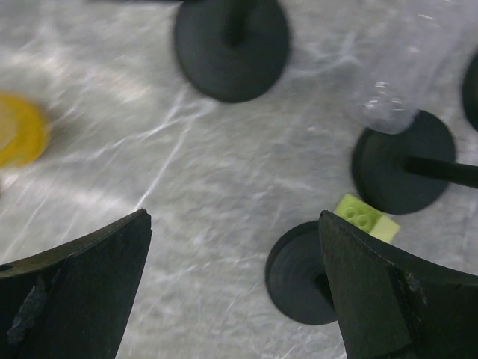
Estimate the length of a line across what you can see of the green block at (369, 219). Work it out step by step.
Actual span ~ 5.9 cm
Edge pixels: (339, 202), (394, 233)
Span in pixels = sqrt((394 - 339)**2 + (233 - 202)**2) = 63 px
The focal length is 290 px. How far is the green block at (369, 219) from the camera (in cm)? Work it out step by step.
Depth = focal length * actual span / span in pixels = 290 * 5.9 / 63 = 27.2 cm
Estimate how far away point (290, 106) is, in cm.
28.6
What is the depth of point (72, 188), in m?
0.281
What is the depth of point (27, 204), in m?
0.280
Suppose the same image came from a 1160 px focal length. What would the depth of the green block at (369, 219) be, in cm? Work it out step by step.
Depth = focal length * actual span / span in pixels = 1160 * 5.9 / 63 = 108.6 cm
